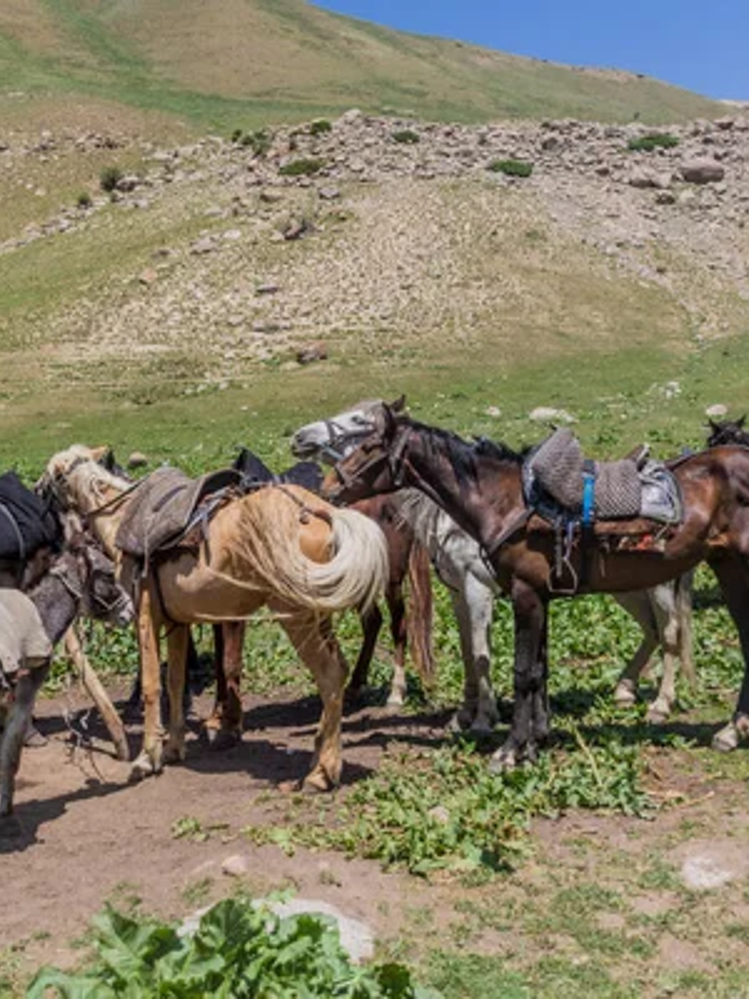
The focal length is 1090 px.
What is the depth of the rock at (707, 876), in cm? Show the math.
Edge pixels: (680, 866), (733, 879)
Real span: about 32.4 cm
Span in pixels = sqrt((733 - 680)^2 + (879 - 866)^2) = 55 px
Distance = focal length * real span / span in pixels = 1090 * 32.4 / 55 = 642.1 cm
